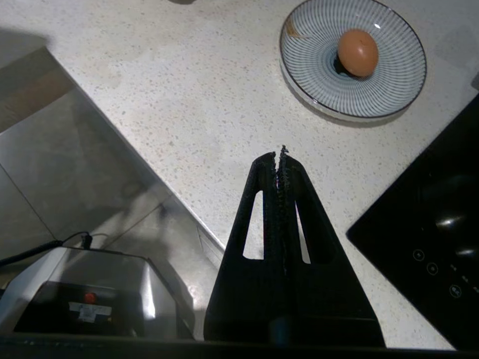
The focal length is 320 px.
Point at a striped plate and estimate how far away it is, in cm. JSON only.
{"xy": [355, 98], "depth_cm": 38.1}
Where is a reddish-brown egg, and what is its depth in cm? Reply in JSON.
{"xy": [357, 50], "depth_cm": 36.0}
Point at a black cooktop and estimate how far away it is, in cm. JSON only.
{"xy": [444, 236], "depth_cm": 33.9}
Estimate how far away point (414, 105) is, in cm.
39.6
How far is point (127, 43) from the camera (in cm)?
38.0
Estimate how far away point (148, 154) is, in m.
0.34
